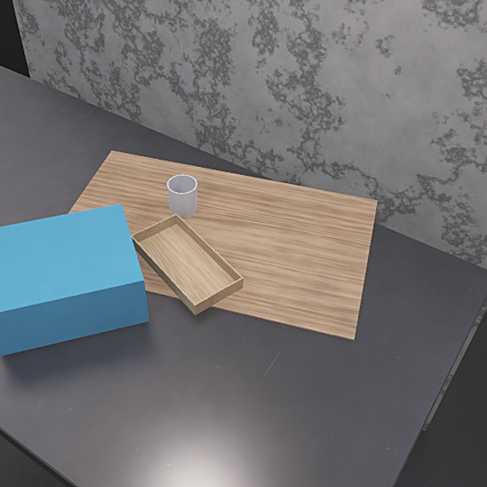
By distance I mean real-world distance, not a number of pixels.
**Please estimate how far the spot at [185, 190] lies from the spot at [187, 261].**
14 cm

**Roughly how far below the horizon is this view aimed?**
45°

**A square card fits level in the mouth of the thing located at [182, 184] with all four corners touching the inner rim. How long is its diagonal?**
4 cm

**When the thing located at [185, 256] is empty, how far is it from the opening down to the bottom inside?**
2 cm

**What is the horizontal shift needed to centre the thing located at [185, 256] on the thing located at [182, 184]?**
13 cm

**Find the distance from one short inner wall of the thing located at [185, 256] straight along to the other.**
17 cm

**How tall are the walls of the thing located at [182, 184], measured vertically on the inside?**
5 cm

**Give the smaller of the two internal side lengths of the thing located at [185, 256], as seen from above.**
8 cm

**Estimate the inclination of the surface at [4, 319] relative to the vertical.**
0°

